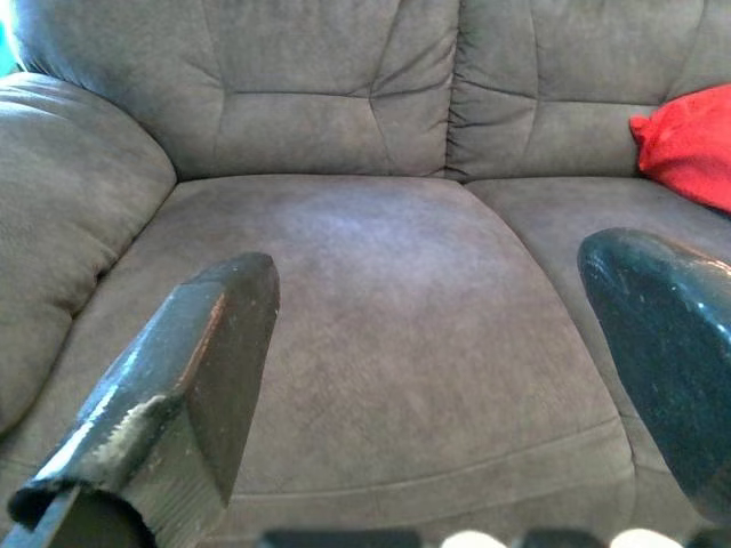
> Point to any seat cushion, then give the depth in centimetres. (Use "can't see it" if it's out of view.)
<388, 263>, 47.2 centimetres
